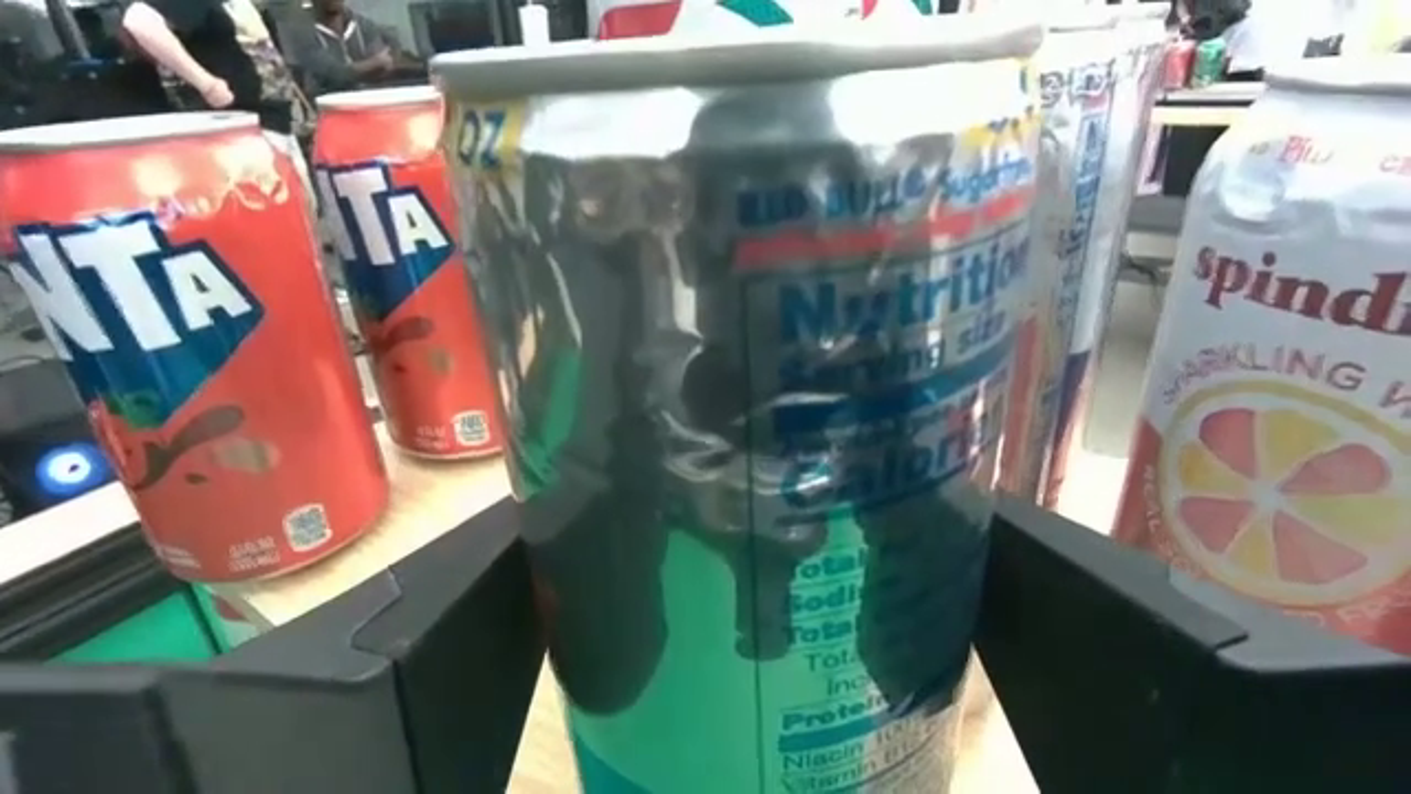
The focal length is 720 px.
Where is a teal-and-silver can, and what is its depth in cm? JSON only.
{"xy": [772, 420], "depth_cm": 6.1}
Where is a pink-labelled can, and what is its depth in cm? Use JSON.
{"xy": [1279, 420], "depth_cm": 11.7}
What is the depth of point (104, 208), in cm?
15.2
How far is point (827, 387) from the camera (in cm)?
6.0
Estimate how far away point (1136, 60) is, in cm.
13.5
